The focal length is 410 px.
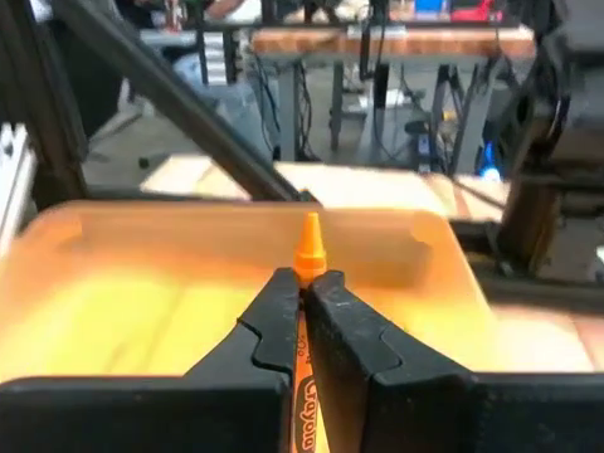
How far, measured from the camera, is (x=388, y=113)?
237.1 centimetres

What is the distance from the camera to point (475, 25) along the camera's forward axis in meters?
1.175

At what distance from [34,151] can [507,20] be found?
1305mm

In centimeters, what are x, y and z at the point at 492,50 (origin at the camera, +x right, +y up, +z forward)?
(49.3, 45.7, 109.5)

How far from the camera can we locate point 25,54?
0.243m

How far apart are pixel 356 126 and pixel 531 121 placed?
227.1 cm

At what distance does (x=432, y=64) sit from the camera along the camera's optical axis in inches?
45.49

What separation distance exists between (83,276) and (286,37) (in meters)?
1.111

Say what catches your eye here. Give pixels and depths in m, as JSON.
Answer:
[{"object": "orange bin", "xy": [122, 302], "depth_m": 0.272}, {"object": "orange crayon", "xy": [308, 252], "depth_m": 0.103}]

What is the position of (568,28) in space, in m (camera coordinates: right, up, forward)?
(0.138, 0.103, 0.222)

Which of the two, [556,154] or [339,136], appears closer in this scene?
[556,154]

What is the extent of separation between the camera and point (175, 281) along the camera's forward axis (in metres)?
0.286

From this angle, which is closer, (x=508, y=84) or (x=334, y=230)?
(x=334, y=230)

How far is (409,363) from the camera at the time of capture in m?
0.064

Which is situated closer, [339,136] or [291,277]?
[291,277]

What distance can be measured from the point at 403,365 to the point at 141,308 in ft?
0.798

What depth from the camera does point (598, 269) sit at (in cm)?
27.3

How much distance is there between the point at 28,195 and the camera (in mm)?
279
